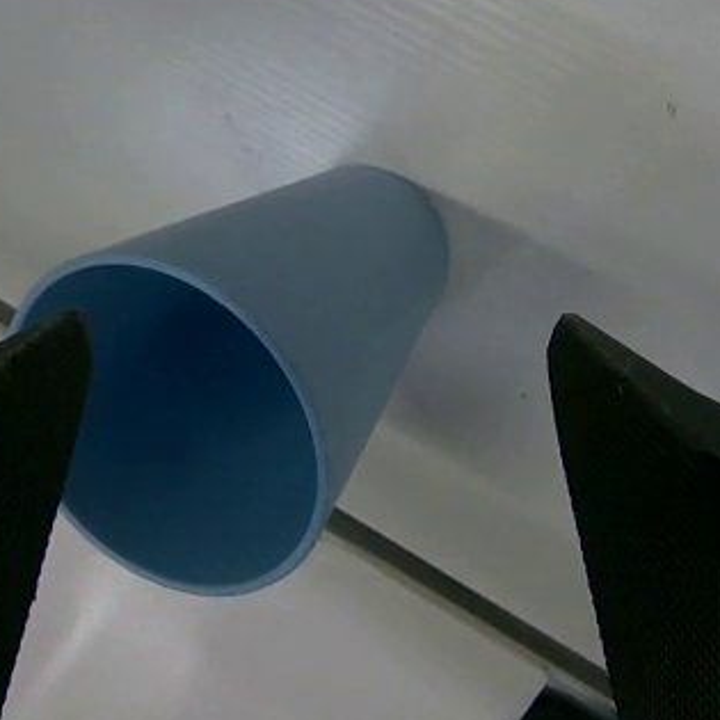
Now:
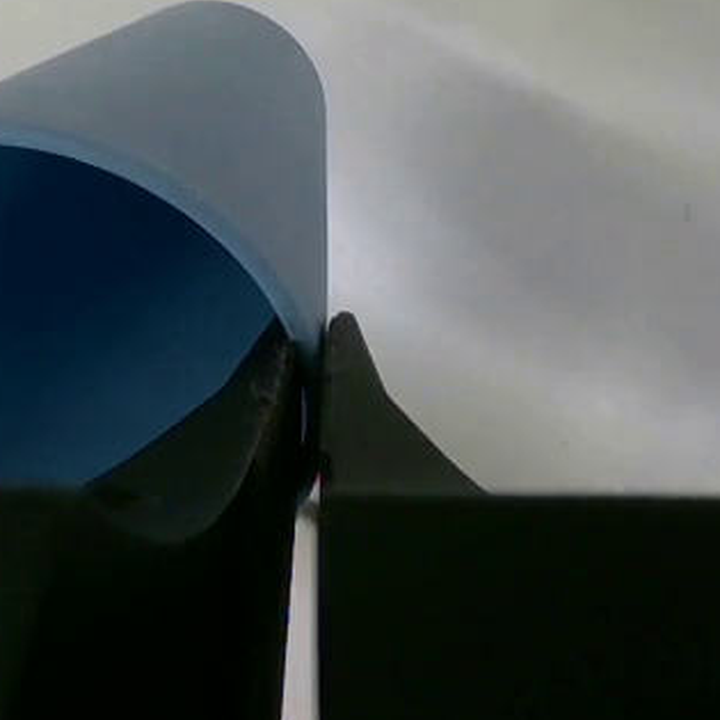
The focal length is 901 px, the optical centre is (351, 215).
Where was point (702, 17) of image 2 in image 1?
out of view
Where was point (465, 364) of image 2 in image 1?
hidden
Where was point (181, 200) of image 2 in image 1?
moved
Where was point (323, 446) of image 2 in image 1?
on the gripper
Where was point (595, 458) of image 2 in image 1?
hidden
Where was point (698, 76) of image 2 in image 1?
out of view
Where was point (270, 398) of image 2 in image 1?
on the gripper
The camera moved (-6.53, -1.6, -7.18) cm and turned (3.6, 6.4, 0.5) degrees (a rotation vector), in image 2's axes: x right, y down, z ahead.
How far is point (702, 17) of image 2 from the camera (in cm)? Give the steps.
Match in image 1: out of view, so can't triangulate
Estimated depth: about 32.1 cm
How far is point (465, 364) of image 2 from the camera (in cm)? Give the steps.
Match in image 1: hidden, so can't triangulate
Estimated depth: about 38.1 cm
